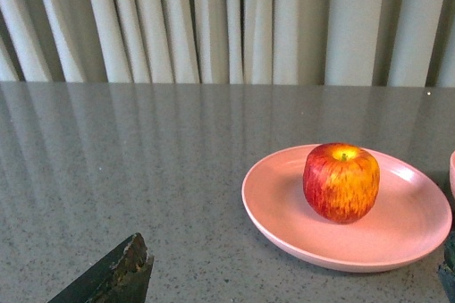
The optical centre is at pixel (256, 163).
### From the gripper's fingertips, what is the position of the apple, in centimeters? Axes: x right, y down, z forward.
(6.4, -0.9, 20.3)

